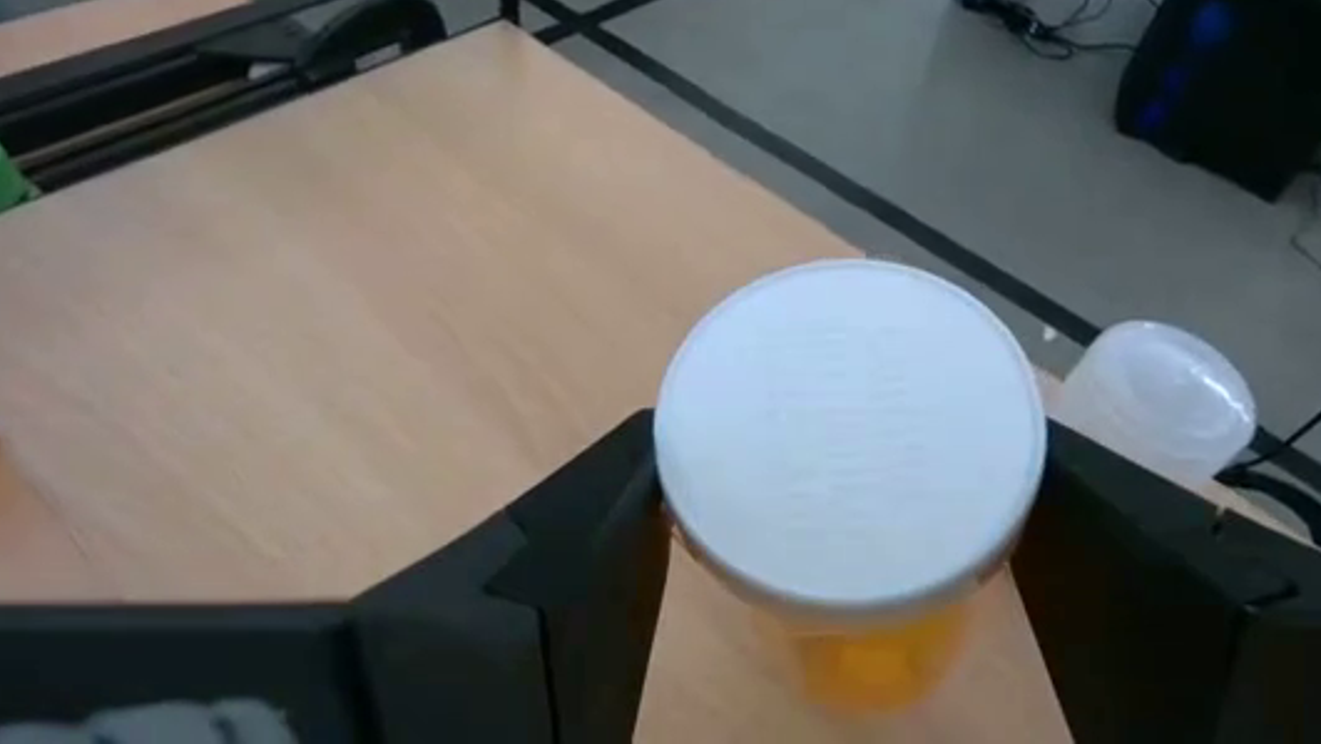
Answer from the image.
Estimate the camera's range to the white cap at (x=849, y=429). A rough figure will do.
It's 9cm away.
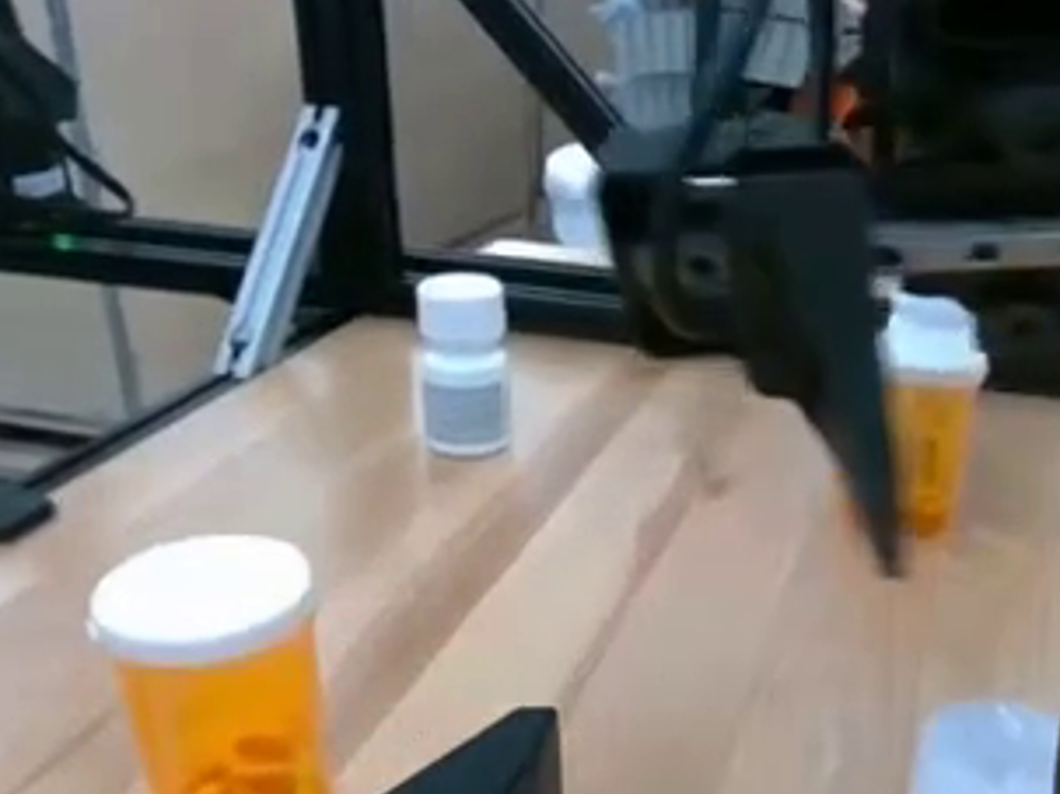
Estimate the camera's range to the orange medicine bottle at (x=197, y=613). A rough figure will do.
It's 23cm away.
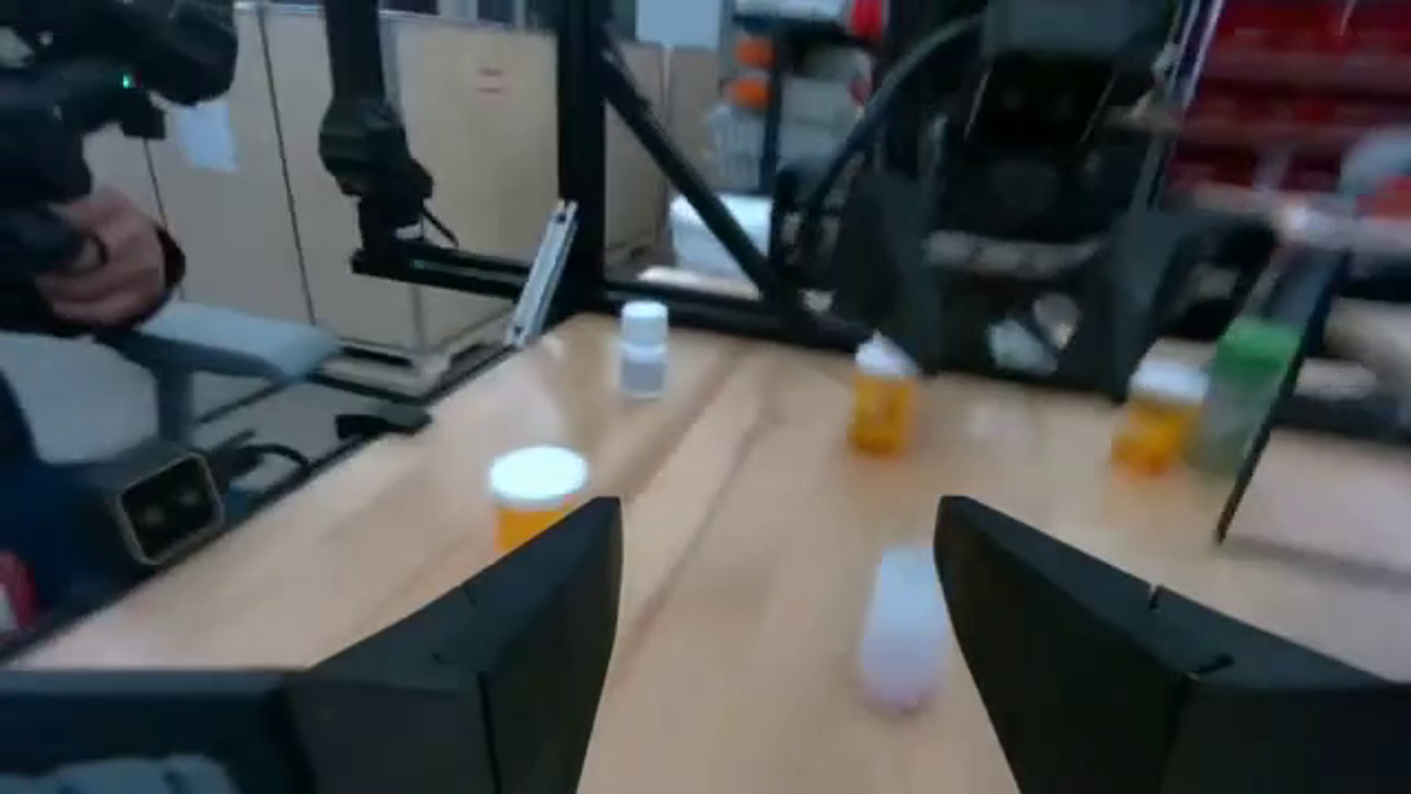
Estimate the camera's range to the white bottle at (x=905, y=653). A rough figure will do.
It's 29cm away.
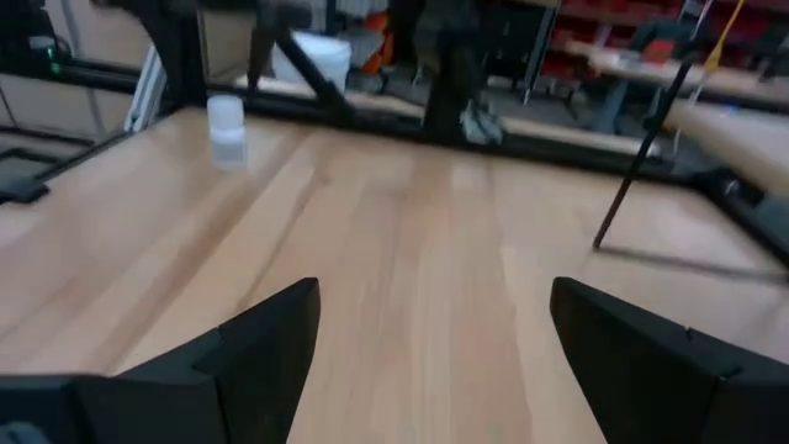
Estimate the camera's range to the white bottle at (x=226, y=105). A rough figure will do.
It's 39cm away.
